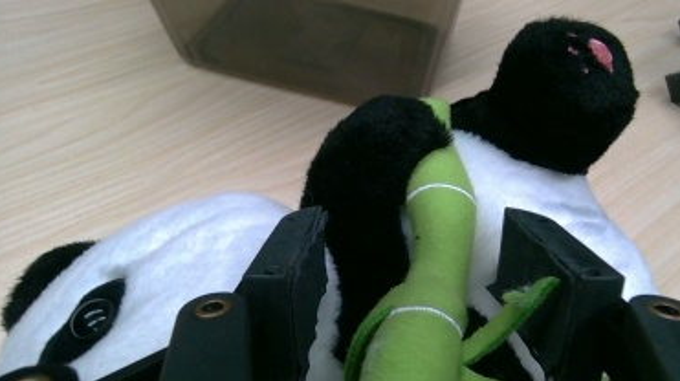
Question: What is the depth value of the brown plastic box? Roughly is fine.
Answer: 25 cm

